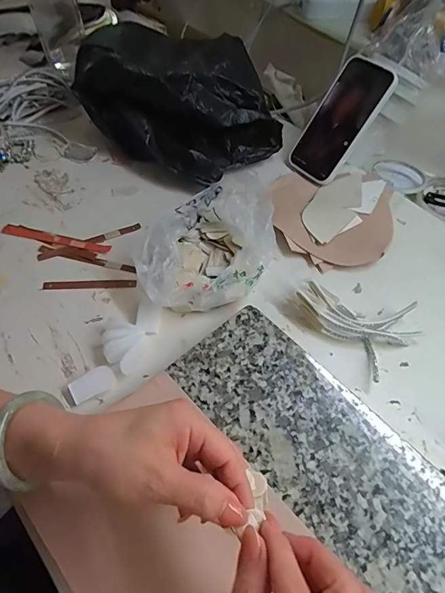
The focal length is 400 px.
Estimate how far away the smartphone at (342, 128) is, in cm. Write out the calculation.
Edges: (378, 64), (305, 177)
True size across the view ≈ 19.3 cm
Apparent size = √((378 − 305)² + (177 − 64)²) = 135 px
Distance from the camera = focal length × true size ÷ apparent size = 400 × 19.3 ÷ 135 = 57.2 cm
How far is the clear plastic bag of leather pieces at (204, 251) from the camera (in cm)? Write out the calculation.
Edges: (141, 288), (271, 203)
True size across the view ≈ 18.5 cm
Apparent size = √((271 − 141)² + (288 − 203)²) = 155 px
Distance from the camera = focal length × true size ÷ apparent size = 400 × 18.5 ÷ 155 = 47.7 cm
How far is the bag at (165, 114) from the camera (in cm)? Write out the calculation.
Edges: (73, 91), (263, 91)
True size across the view ≈ 29.0 cm
Apparent size = 263 − 73 = 190 px
Distance from the camera = focal length × true size ÷ apparent size = 400 × 29.0 ÷ 190 = 61.1 cm
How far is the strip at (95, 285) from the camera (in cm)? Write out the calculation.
Edges: (42, 286), (137, 283)
True size across the view ≈ 11.3 cm
Apparent size = √((137 − 42)² + (286 − 283)²) = 95 px
Distance from the camera = focal length × true size ÷ apparent size = 400 × 11.3 ÷ 95 = 47.6 cm
